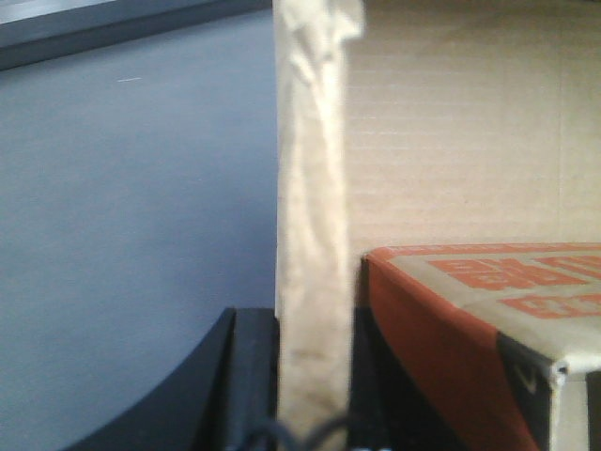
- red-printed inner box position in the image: (470,320)
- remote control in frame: Nope.
